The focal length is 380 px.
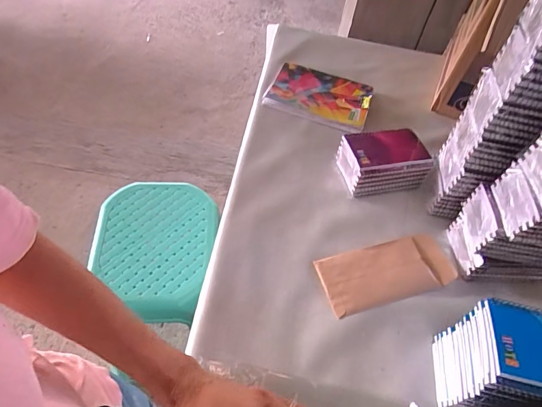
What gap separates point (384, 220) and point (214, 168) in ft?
3.55

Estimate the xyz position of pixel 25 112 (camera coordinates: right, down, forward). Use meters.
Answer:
(-1.050, -0.388, 1.647)

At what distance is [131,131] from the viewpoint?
1.68 metres

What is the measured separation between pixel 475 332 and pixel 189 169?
1318 millimetres

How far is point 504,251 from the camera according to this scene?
1.644 feet

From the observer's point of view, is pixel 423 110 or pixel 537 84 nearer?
pixel 537 84

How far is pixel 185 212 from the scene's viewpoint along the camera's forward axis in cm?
86.9

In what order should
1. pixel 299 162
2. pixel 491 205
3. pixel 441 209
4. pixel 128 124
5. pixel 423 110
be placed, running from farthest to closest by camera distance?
pixel 128 124 > pixel 423 110 > pixel 299 162 > pixel 441 209 > pixel 491 205

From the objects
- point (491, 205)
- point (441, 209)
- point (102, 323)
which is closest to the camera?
point (102, 323)

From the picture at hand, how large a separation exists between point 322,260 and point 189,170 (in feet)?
3.72

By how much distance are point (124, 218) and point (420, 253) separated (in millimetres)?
611

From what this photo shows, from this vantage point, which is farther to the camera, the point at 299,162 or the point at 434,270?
the point at 299,162

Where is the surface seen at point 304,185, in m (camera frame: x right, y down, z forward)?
(0.055, -0.030, 0.641)

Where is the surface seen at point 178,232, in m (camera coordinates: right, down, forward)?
(-0.201, 0.064, 0.841)

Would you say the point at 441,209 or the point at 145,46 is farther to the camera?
the point at 145,46

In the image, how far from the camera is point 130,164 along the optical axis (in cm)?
156.2

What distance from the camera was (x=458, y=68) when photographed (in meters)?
0.67

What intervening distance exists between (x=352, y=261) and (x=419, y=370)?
0.16 metres

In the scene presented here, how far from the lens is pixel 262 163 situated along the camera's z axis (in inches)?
25.60

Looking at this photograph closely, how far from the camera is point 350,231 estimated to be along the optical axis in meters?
0.59

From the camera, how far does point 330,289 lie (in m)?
0.53

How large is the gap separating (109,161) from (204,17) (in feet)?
3.36

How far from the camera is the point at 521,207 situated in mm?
465
